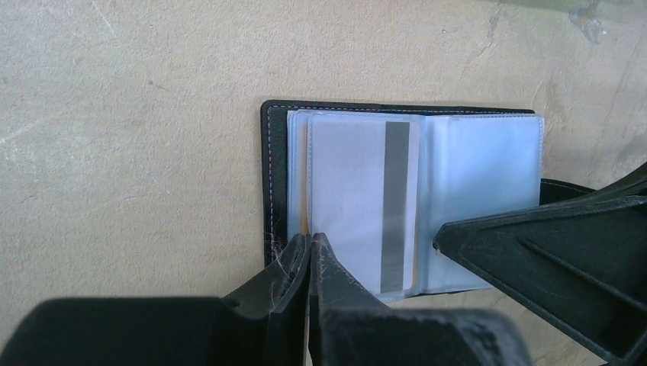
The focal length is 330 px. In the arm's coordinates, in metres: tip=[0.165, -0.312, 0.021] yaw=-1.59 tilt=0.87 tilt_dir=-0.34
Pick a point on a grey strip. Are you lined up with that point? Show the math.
Grey strip: pixel (396, 141)
Going straight down, the gripper lands at: (303, 236)
Error right in the picture ≈ 0.041 m
Error up in the picture ≈ 0.046 m
Picture right, in the arm's axes = (cos(yaw), sin(yaw)) = (cos(-1.59), sin(-1.59)) = (-0.019, -1.000)
Picture up, in the arm's axes = (-sin(yaw), cos(yaw)) = (1.000, -0.019)
Move = error right * picture right + error up * picture up = 0.041 * (-0.019, -1.000) + 0.046 * (1.000, -0.019) = (0.045, -0.042) m
Goal = tip + move = (0.165, -0.312) + (0.045, -0.042) = (0.210, -0.354) m
Length of the move = sqrt(0.045^2 + (-0.042)^2) = 0.062 m
Lined up (within 0.02 m)? 0.062 >= 0.02, so no
